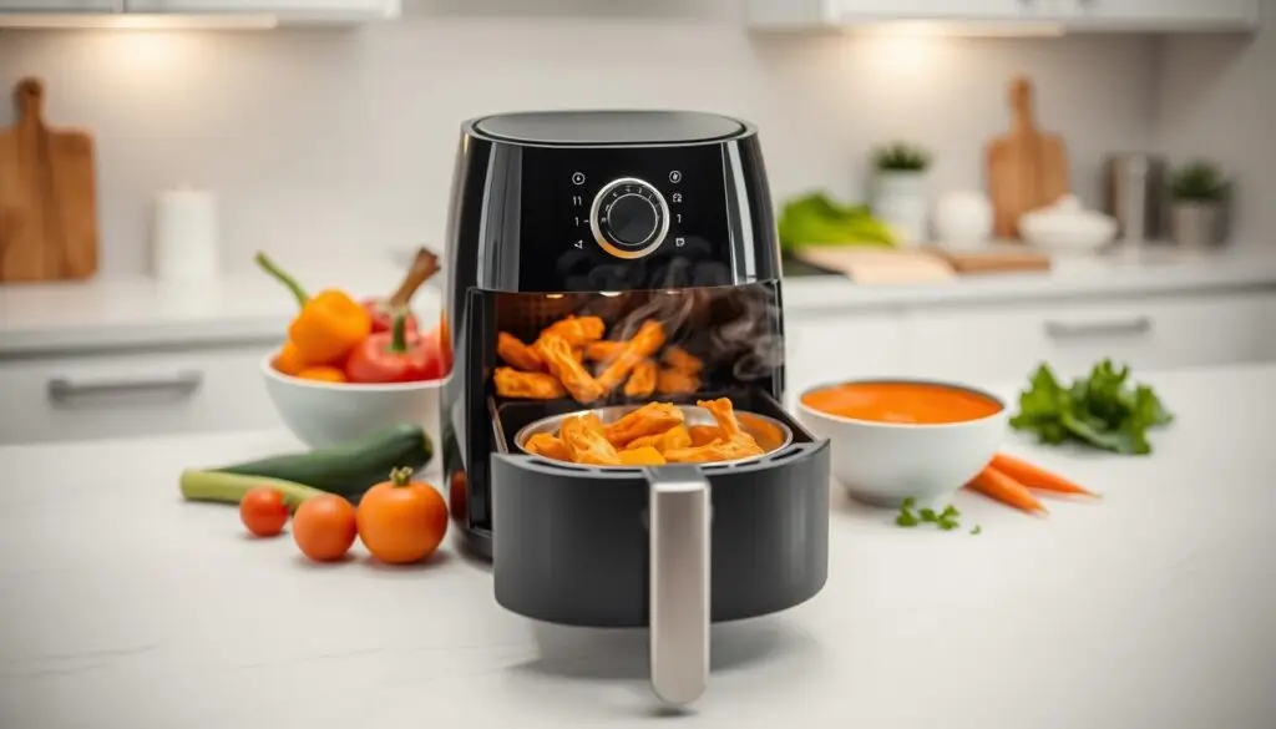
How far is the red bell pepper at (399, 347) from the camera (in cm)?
139.6
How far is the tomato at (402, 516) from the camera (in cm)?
114.6
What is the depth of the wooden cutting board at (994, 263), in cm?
303.7
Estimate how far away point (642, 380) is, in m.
1.205
